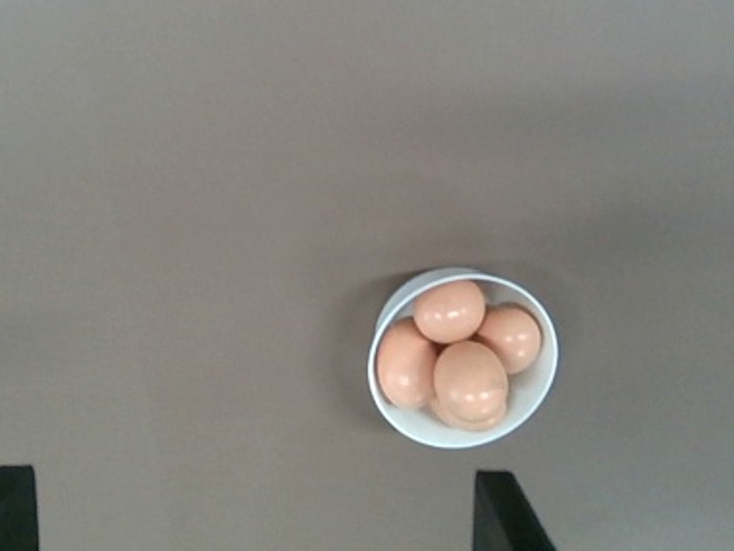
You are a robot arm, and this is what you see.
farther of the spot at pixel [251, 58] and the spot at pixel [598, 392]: The spot at pixel [598, 392]
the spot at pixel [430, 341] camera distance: 46.7 centimetres
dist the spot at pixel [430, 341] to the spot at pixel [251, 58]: 20.2 centimetres
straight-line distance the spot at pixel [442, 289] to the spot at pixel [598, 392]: 16.3 centimetres
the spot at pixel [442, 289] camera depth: 45.1 centimetres
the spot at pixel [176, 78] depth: 42.2 centimetres
